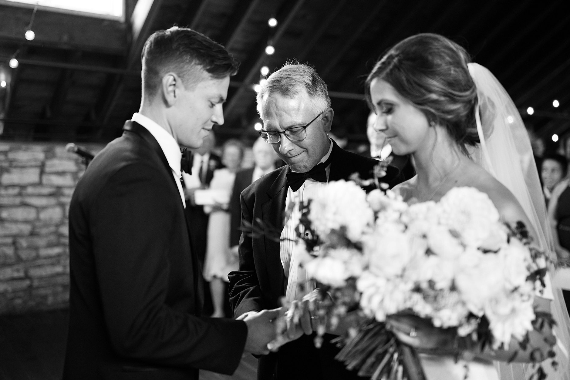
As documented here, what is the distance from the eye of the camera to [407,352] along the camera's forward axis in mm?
1364

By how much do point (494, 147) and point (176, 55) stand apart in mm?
1142

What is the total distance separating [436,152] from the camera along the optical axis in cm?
176

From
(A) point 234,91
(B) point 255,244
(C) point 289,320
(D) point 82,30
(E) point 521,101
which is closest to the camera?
(C) point 289,320

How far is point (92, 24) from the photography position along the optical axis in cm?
607

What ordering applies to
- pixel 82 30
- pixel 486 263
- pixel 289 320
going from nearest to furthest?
pixel 486 263, pixel 289 320, pixel 82 30

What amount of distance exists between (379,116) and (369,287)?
2.16ft

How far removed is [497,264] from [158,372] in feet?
3.09

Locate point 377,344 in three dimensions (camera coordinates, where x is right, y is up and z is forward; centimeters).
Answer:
(24, -40, 136)

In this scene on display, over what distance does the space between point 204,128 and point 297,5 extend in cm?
506

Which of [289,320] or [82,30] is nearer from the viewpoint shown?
[289,320]

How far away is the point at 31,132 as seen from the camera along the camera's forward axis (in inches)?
265

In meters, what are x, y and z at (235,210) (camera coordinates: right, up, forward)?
(-0.51, -0.21, 5.47)

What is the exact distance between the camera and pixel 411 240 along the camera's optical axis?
1.26 metres

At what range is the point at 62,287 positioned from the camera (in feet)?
22.0

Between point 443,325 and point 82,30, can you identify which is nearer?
point 443,325

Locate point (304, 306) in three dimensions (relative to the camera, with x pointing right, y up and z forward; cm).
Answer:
(6, -33, 150)

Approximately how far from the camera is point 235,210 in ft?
17.9

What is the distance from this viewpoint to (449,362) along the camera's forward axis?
1.62 metres

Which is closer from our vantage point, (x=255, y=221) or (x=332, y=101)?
(x=255, y=221)

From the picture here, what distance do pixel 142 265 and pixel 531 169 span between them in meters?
1.51

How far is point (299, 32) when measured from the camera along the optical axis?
712 centimetres

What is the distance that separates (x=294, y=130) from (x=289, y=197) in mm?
279
